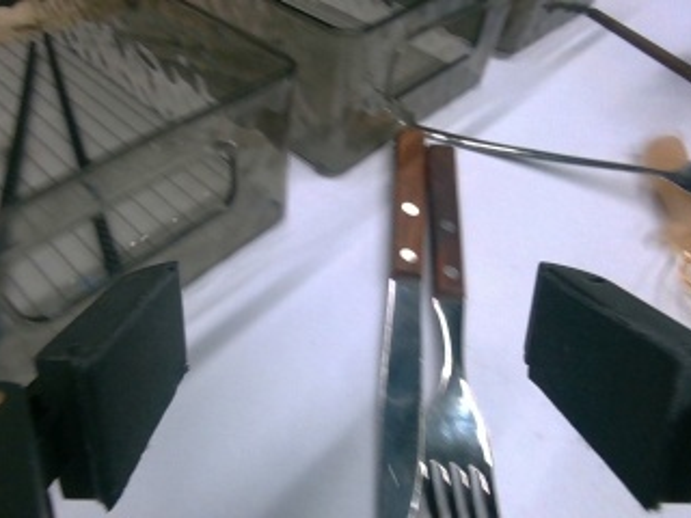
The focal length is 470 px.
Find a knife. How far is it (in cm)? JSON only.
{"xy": [400, 363], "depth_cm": 17.7}
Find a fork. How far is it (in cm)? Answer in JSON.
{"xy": [456, 471], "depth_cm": 15.5}
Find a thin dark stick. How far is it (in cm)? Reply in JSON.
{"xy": [59, 87], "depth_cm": 27.7}
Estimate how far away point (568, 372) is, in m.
0.085
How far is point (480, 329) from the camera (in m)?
0.194
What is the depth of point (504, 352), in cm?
18.7
